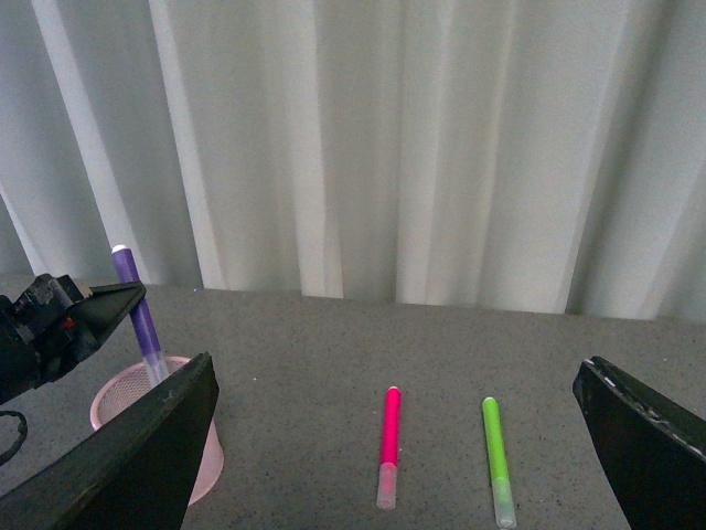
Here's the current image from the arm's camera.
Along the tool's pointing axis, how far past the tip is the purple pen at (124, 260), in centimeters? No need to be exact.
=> Estimated 21cm.
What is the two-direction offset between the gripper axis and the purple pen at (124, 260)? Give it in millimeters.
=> The sideways and vertical offset from the gripper's axis to the purple pen at (124, 260) is 180mm to the left and 87mm down.
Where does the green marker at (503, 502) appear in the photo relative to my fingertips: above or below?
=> The green marker at (503, 502) appears below the fingertips in the photo.
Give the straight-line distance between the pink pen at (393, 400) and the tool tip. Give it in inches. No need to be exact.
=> That's about 15in.
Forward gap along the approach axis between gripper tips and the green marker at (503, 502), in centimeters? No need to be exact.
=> It's 14cm.
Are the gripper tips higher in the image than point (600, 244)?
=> No.
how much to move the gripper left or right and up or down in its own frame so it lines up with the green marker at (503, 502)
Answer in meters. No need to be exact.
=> Aligning the claw with the green marker at (503, 502) in the tool frame takes 0.11m to the right and 0.27m down.
